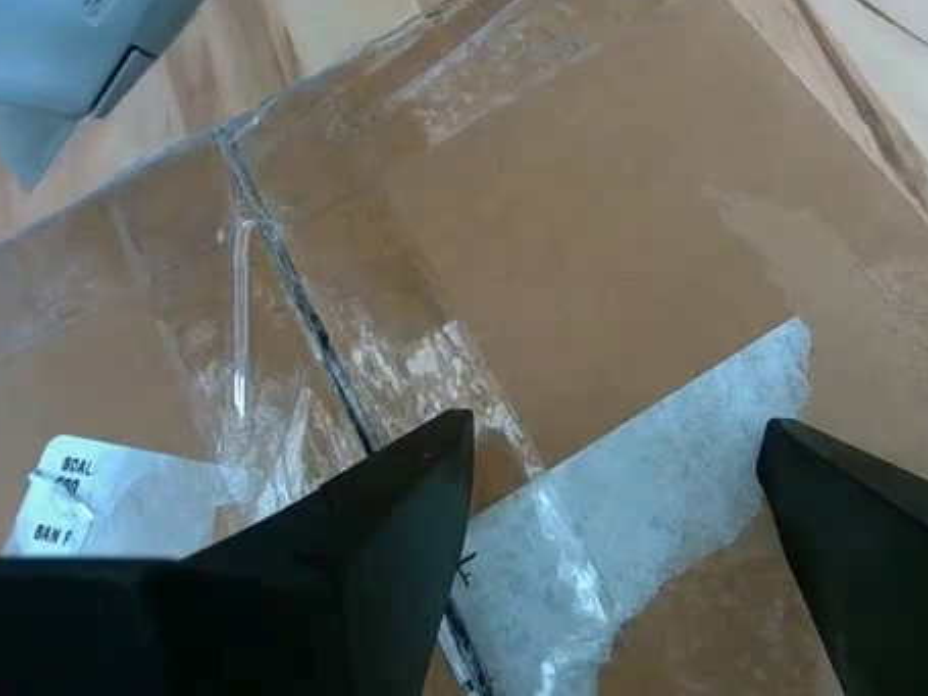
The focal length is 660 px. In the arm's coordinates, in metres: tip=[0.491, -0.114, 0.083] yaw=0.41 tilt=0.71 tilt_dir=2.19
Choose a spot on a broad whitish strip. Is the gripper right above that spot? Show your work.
Broad whitish strip: pixel (647, 503)
Going straight down, the gripper lands at: (623, 452)
Error right in the picture ≈ 0.004 m
Error up in the picture ≈ -0.008 m
Picture right, in the arm's axes = (cos(yaw), sin(yaw)) = (cos(0.41), sin(0.41)) = (0.917, 0.399)
Picture up, in the arm's axes = (-sin(yaw), cos(yaw)) = (-0.399, 0.917)
Move = error right · picture right + error up · picture up = 0.004 · (0.917, 0.399) + (-0.008) · (-0.399, 0.917) = (0.007, -0.006) m
Goal = tip + move = (0.491, -0.114) + (0.007, -0.006) = (0.498, -0.120) m
Distance to move = √(0.007² + (-0.006)²) = 0.009 m
Lined up (within 0.02 m)? 0.009 < 0.02, so yes
